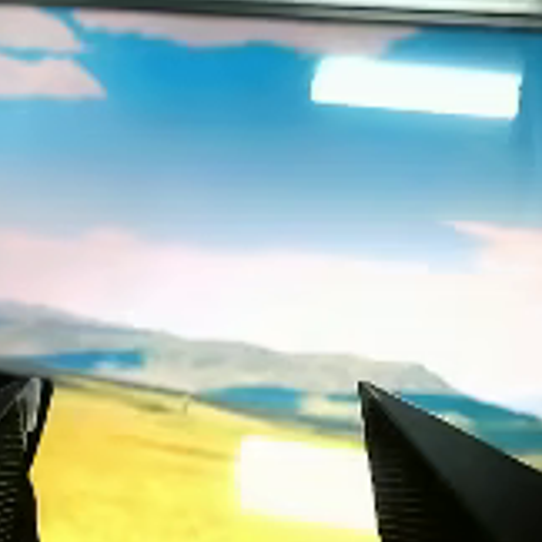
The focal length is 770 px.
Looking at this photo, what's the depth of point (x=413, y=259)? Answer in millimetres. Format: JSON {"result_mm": 561}
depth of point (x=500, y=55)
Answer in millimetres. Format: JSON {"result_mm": 617}
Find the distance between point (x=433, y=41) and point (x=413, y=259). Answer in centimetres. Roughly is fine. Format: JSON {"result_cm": 18}
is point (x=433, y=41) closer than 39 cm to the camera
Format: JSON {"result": false}
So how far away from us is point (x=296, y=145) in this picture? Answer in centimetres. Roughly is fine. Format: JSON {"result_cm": 61}
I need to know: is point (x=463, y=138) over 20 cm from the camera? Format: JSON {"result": true}
